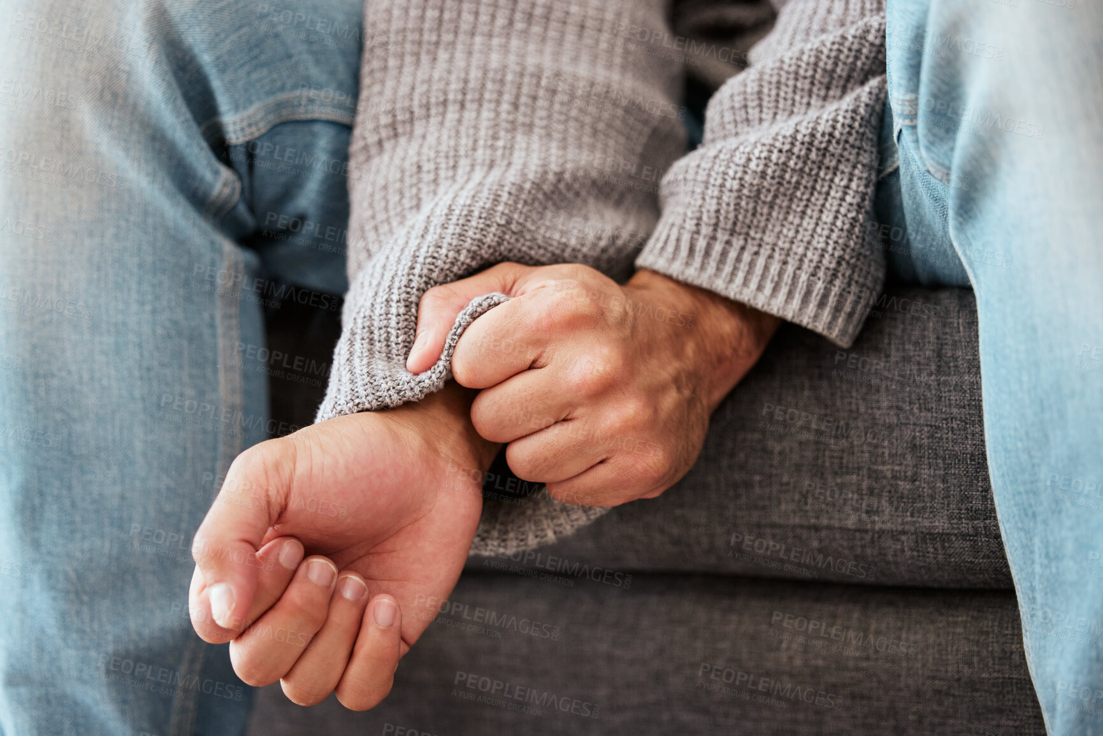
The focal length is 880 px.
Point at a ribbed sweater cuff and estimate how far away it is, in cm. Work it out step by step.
Position in the image: (760, 281)
Edges: (650, 242), (864, 317)
Span in pixels = √((864 − 650)² + (317 − 242)²) = 227 px
Real span ≈ 12.0 cm
Distance = focal length × real span / span in pixels = 880 × 12.0 / 227 = 46.5 cm
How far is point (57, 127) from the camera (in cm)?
43.2
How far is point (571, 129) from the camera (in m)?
0.497
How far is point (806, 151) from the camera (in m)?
0.454
